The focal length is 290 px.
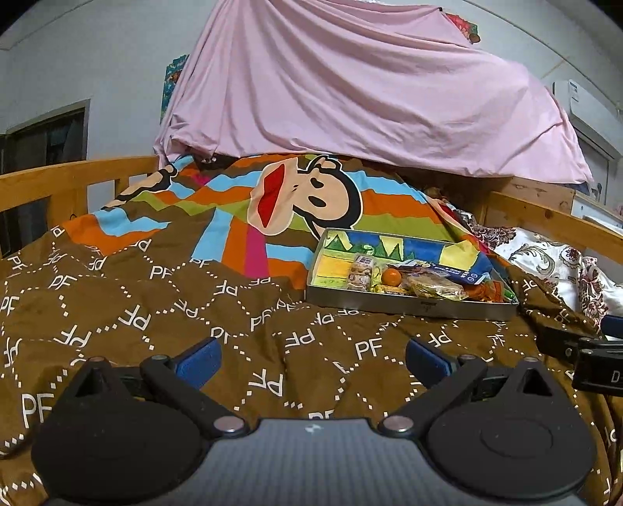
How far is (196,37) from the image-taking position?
0.882 meters

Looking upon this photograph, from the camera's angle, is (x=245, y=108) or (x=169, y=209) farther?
(x=245, y=108)

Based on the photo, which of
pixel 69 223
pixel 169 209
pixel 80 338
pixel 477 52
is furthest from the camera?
pixel 477 52

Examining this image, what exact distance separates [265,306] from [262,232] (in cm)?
25.2

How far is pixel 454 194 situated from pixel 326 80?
0.628 m

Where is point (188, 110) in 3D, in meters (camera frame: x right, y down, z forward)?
(-0.420, -0.535, 0.798)

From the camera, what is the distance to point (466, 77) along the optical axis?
680 millimetres

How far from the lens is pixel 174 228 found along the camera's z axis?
0.428 m

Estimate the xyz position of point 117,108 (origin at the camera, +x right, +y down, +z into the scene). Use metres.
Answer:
(-0.928, -0.766, 0.970)

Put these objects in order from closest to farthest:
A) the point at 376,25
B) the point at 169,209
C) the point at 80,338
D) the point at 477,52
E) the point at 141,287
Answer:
the point at 80,338 → the point at 141,287 → the point at 169,209 → the point at 477,52 → the point at 376,25

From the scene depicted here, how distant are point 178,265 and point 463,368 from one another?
372 mm

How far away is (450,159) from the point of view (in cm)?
77.9

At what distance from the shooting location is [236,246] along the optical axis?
503mm

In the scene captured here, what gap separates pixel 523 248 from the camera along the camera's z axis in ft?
1.740

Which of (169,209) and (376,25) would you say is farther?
(376,25)

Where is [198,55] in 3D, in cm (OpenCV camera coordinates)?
(-42.5, -79.3, 78.1)

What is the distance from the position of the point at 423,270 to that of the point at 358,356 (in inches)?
8.89

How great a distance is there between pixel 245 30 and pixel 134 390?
4.092 ft

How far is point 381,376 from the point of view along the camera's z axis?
27.9 centimetres

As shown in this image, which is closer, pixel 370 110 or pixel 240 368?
pixel 240 368

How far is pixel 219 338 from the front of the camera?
269 mm

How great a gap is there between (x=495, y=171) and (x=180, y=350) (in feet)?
3.044

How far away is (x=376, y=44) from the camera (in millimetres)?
736
